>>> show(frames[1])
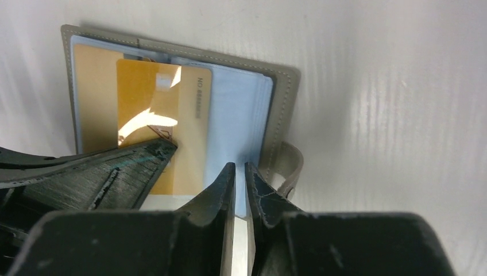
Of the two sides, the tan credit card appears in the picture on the left.
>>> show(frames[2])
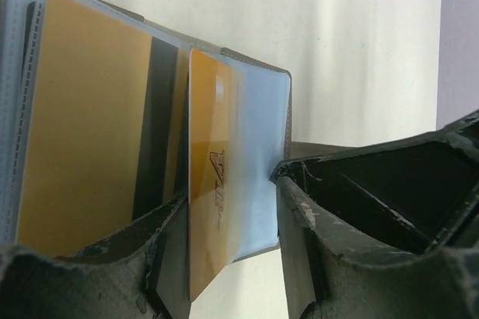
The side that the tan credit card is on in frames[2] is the left.
